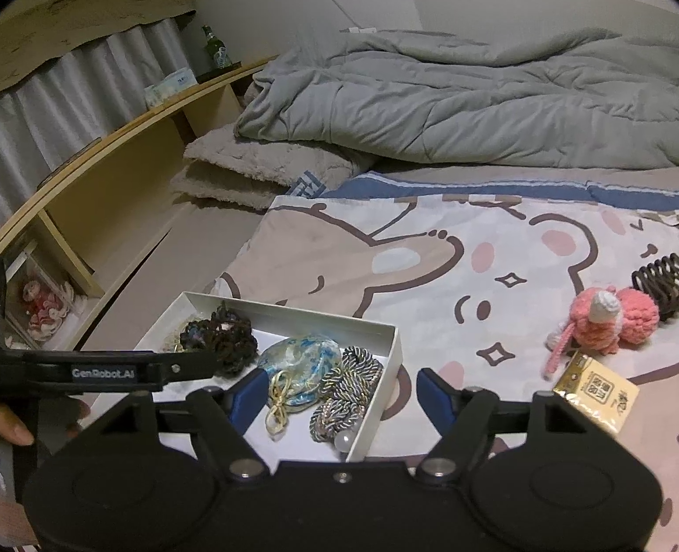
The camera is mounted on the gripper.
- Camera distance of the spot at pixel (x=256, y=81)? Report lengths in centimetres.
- ~62.5 cm.
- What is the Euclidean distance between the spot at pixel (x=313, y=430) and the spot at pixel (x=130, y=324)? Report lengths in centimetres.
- ~46.2 cm.
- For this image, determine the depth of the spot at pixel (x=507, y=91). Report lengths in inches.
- ~21.9 in.
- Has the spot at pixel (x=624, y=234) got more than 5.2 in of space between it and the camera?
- Yep.
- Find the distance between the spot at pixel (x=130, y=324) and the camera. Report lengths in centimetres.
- ~53.3 cm.
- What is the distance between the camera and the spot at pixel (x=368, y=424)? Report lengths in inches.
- ~9.5 in.
